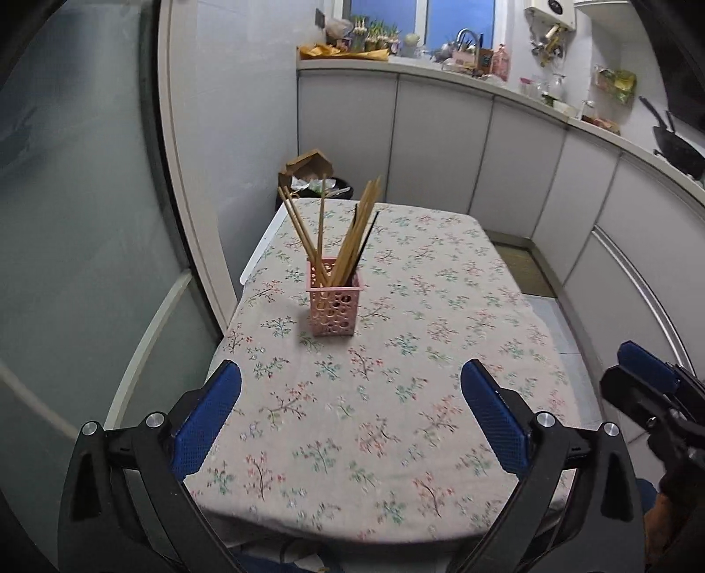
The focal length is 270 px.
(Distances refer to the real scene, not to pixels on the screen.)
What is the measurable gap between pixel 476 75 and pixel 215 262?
153.6cm

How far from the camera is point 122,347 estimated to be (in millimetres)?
201

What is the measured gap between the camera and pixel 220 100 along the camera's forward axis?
45.5cm

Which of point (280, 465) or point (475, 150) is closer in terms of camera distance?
point (280, 465)

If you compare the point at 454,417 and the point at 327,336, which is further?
the point at 327,336

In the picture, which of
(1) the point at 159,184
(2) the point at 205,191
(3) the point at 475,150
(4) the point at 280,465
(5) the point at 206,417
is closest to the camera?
(5) the point at 206,417

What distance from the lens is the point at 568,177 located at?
848 mm

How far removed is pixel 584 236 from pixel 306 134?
122.6 cm

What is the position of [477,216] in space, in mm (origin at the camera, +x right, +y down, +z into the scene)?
(598, -346, 1179)

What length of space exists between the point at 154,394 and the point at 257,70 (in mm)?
807

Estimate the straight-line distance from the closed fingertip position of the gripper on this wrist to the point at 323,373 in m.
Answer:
0.26

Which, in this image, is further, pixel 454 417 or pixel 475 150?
pixel 475 150

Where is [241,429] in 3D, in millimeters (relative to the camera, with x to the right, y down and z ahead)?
(-140, 178, 290)

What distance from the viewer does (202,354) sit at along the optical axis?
372mm

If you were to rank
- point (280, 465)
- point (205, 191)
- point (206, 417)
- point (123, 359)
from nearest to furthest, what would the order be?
point (206, 417) → point (123, 359) → point (280, 465) → point (205, 191)

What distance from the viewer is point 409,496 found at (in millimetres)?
244

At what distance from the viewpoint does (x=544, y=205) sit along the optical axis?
106.1 cm

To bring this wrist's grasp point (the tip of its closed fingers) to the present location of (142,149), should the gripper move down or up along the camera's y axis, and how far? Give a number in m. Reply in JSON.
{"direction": "up", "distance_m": 0.183}

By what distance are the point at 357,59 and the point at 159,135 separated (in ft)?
3.15

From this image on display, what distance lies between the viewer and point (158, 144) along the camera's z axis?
0.682 ft

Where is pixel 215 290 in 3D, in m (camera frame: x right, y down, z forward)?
(-0.211, 0.003, 0.382)

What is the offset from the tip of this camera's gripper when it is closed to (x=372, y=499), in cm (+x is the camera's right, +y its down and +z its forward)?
(2.3, 20.6, 11.2)

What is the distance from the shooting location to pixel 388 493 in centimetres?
24.8

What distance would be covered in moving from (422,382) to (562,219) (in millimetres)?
1098

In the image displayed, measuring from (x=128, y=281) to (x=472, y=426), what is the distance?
45.6cm

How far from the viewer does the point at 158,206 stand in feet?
0.81

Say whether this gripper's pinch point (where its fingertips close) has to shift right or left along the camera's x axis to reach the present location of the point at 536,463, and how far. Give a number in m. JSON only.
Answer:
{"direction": "right", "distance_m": 0.048}
